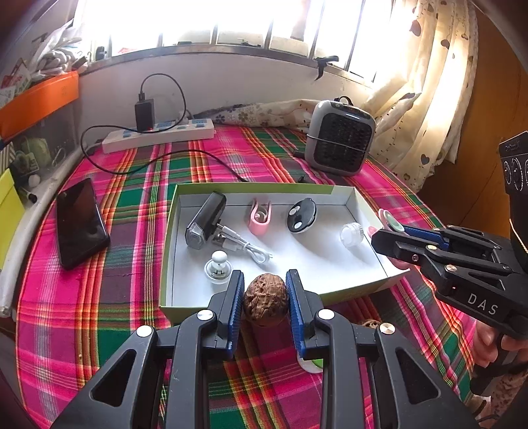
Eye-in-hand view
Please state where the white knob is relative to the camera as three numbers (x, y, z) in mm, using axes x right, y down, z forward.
[-39, 37, 167]

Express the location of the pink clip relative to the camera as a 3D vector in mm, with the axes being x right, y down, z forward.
[-5, -7, 232]

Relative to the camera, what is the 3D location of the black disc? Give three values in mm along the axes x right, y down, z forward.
[43, -9, 227]

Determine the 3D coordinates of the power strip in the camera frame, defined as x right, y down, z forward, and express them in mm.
[-215, -181, 348]

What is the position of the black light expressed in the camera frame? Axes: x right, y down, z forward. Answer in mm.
[-56, -4, 195]

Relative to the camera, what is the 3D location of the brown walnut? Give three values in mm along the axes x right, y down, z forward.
[0, 39, 97]

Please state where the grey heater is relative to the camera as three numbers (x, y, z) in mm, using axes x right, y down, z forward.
[130, -149, 309]

